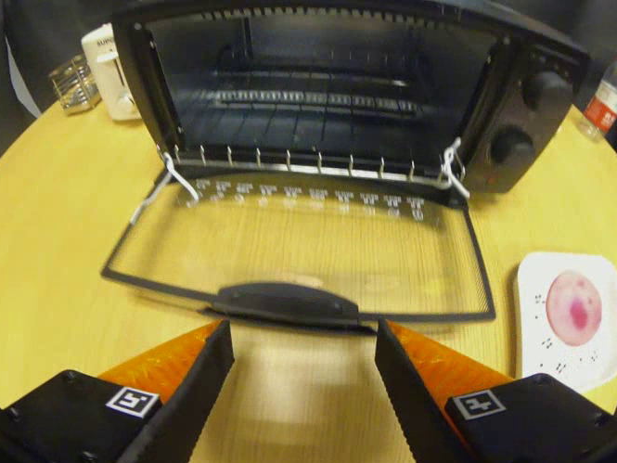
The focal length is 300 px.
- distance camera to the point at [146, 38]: 13.7 cm
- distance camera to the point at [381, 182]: 23.3 cm
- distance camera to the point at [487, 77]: 14.7 cm
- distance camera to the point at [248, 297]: 17.5 cm
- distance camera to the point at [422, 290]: 20.7 cm
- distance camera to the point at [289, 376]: 17.3 cm
